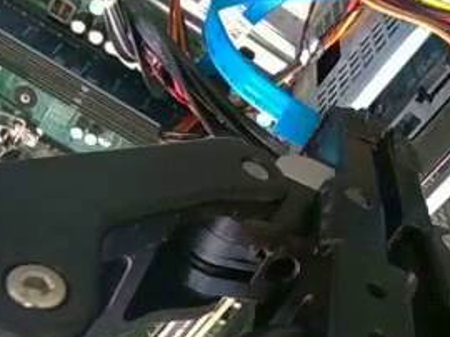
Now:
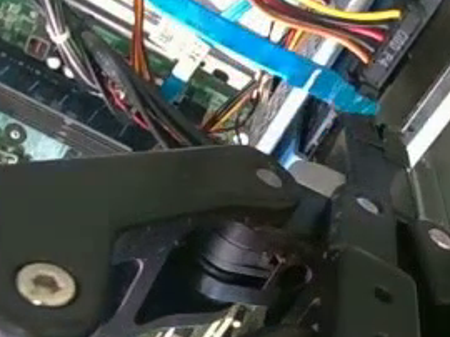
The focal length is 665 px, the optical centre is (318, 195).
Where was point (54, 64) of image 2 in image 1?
[78, 28]
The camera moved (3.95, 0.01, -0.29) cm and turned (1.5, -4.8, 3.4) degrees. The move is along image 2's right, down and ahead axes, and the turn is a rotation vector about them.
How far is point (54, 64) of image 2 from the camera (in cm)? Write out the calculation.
Match in image 1: (78, 28)
Lens distortion: small
With the camera's turn undone = (78, 28) rotated by (-1.5, 4.8, -3.4) degrees = (132, 63)
Parallax in x = 132 - 54 = 78 px
Pixels from centre = 132 - 318 = -186 px
Depth = (focal length * move right - pixels from centre * move ahead) / parallax = (665 * 3.95 - (-186) * (-0.29)) / 78 = (2626.75 - 53.94) / 78 = 2572.81 / 78 = 33.0 cm
